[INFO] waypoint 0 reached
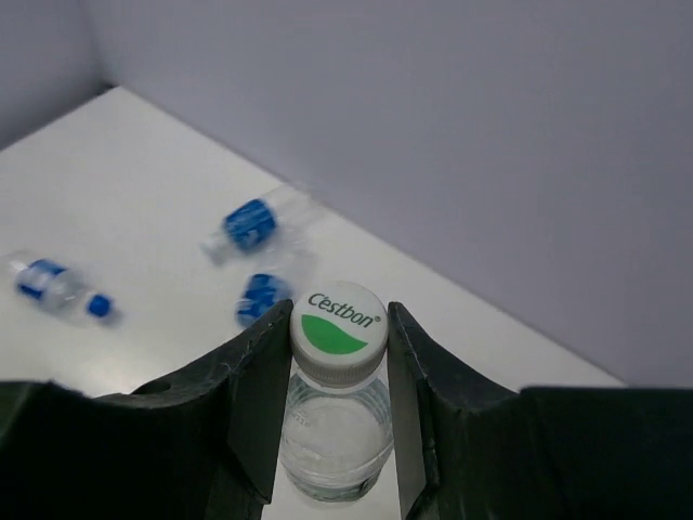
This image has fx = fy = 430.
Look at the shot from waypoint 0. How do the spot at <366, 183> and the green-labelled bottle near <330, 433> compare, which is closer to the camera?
The green-labelled bottle near <330, 433> is in front.
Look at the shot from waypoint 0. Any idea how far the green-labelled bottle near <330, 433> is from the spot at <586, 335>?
Roughly 60.0 centimeters.
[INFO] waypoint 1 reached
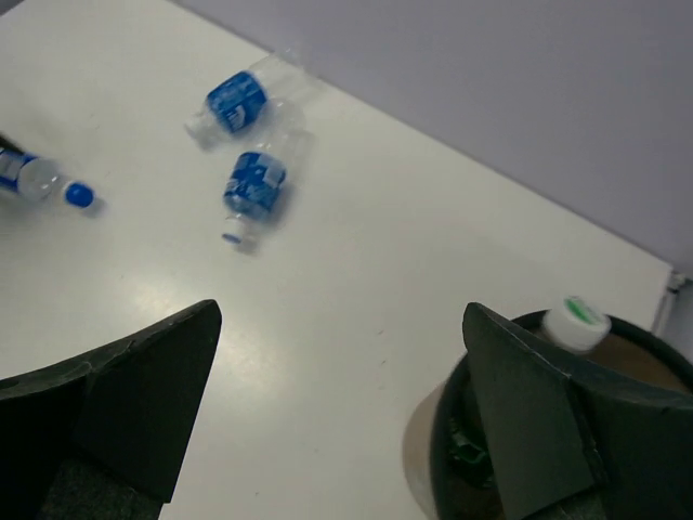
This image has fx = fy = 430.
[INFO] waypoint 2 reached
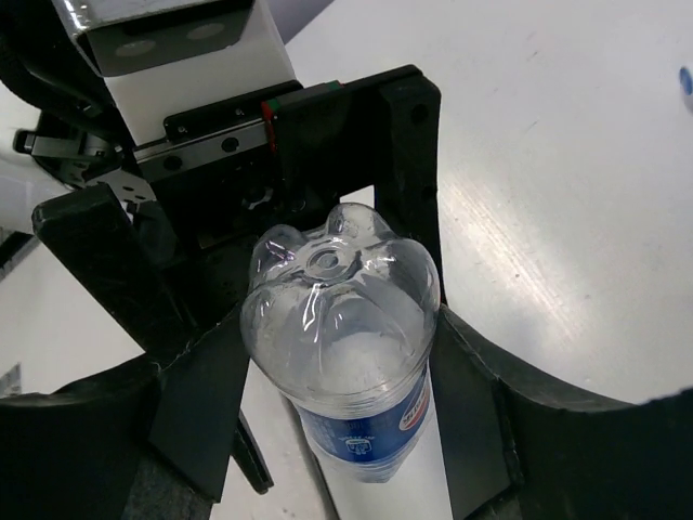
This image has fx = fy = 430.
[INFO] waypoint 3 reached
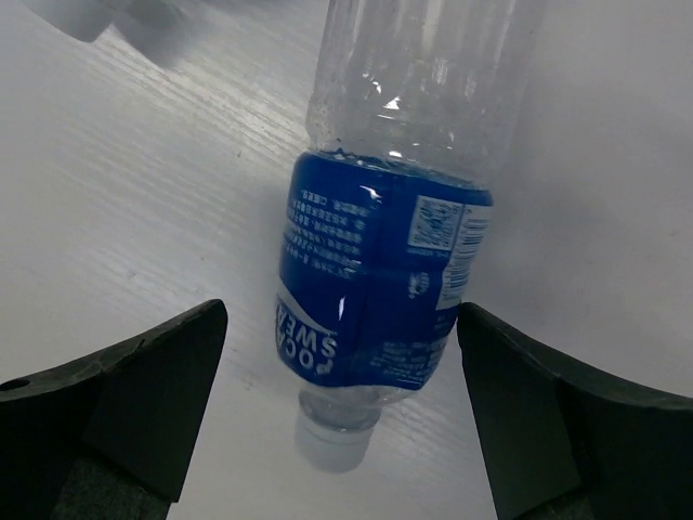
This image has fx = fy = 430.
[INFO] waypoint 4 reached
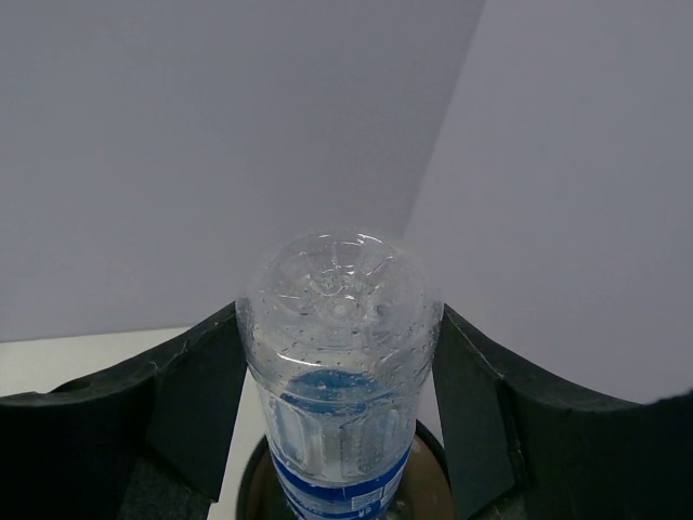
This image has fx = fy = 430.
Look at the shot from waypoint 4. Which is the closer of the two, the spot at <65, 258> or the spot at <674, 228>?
The spot at <674, 228>, it seems.
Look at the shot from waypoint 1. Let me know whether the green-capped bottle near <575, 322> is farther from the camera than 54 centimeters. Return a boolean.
False
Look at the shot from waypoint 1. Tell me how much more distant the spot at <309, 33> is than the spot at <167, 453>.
50.3 centimeters.
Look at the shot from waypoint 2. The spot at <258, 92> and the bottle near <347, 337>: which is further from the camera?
Probably the spot at <258, 92>.
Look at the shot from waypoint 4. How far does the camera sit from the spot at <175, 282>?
63.2 centimeters from the camera.
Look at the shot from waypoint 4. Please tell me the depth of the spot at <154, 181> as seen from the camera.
Its depth is about 50.4 centimeters.
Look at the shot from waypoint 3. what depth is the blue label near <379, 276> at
That's 12.0 centimeters.
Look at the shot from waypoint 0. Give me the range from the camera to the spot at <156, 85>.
The depth is 81.8 centimeters.
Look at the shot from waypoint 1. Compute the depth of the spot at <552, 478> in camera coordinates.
About 8.1 centimeters.
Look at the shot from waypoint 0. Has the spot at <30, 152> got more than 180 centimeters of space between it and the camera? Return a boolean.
False
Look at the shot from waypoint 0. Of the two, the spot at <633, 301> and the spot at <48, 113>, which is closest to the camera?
The nearer one is the spot at <633, 301>.
